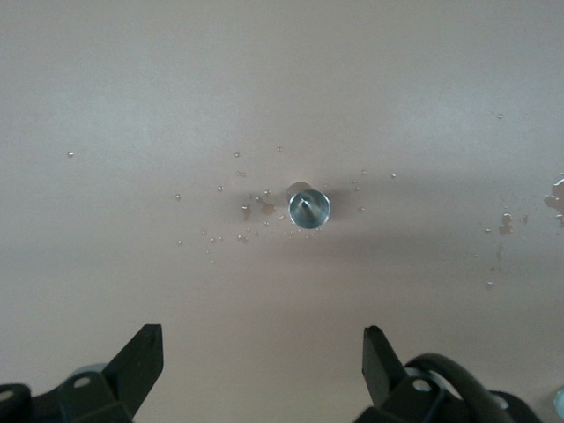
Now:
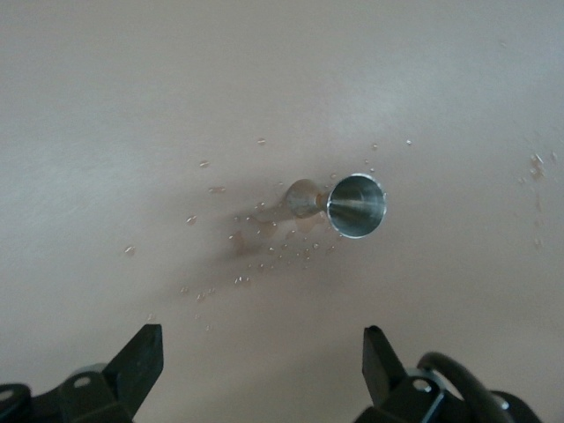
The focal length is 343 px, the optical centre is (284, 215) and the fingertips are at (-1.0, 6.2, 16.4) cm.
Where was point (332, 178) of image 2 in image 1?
[324, 187]
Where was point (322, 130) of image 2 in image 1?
[326, 152]
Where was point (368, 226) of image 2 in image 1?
[315, 225]
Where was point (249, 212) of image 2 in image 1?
[259, 194]
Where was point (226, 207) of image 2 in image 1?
[244, 187]
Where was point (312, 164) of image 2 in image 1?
[312, 173]
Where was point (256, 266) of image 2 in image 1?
[254, 231]
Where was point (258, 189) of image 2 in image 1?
[269, 180]
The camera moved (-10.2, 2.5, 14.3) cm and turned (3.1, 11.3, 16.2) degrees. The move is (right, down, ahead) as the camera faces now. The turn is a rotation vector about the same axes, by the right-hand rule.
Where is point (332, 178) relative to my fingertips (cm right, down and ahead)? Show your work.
In image 1: (324, 187)
Lens distortion: small
Without the rotation = (324, 187) rotated by (-3.1, -11.3, -16.2) degrees = (250, 205)
Disparity in x = 250 - 332 = -82 px
Pixels from centre = 250 - 284 = -34 px
Depth = (focal length × move right - pixels from centre × move ahead) / disparity = (343 × (-10.2) - (-34) × 14.3) / (-82) = (-3498.6 - (-486.2)) / (-82) = -3012.4 / (-82) = 36.7 cm
Right of the camera = (x - centre x) × depth / focal length = (332 - 284) × 36.7 / 343 = 5.1 cm
Down from the camera = (y - centre y) × depth / focal length = (178 - 215) × 36.7 / 343 = -4.0 cm
From the fingertips = (right, down, depth) - fingertips = (5.1, -4.0, 36.7) - (-1.0, 6.2, 16.4) = (6.1, -10.2, 20.3) cm
Between the fingers? no
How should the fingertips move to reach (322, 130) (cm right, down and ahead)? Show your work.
In image 1: (326, 152)
Lens distortion: small
Without the rotation = (326, 152) rotated by (-3.1, -11.3, -16.2) degrees = (242, 171)
Disparity in x = 242 - 322 = -80 px
Pixels from centre = 242 - 284 = -42 px
Depth = (focal length × move right - pixels from centre × move ahead) / disparity = (343 × (-10.2) - (-42) × 14.3) / (-80) = (-3498.6 - (-600.6)) / (-80) = -2898 / (-80) = 36.2 cm
Right of the camera = (x - centre x) × depth / focal length = (322 - 284) × 36.2 / 343 = 4.0 cm
Down from the camera = (y - centre y) × depth / focal length = (130 - 215) × 36.2 / 343 = -9.0 cm
From the fingertips = (right, down, depth) - fingertips = (4.0, -9.0, 36.2) - (-1.0, 6.2, 16.4) = (5.0, -15.2, 19.8) cm
Between the fingers? no
